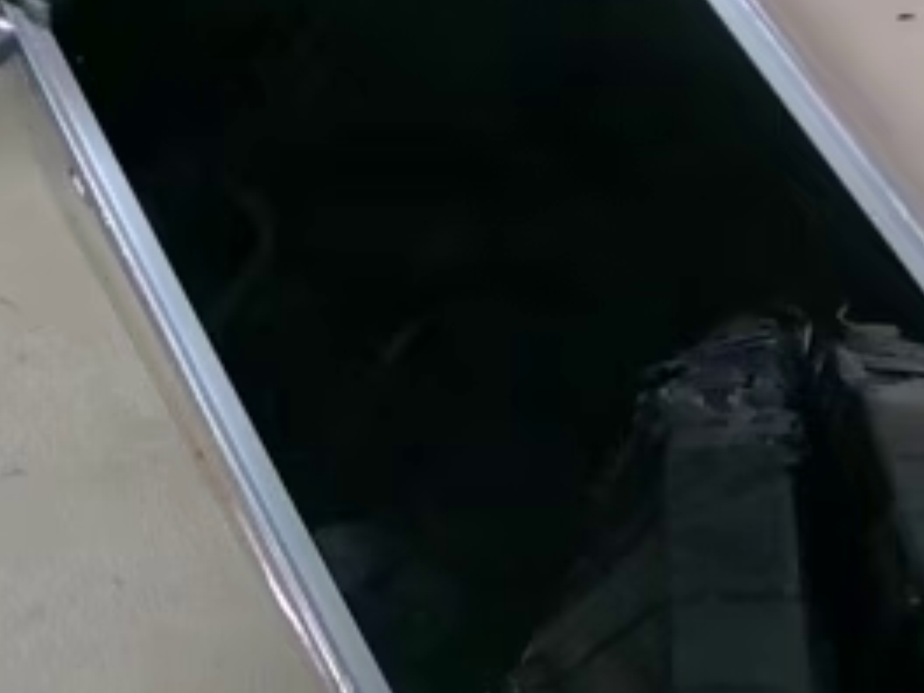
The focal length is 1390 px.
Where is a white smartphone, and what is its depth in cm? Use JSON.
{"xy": [435, 127], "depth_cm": 11.9}
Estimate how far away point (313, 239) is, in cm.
11.5
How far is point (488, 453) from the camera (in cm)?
10.9
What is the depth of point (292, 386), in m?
0.111
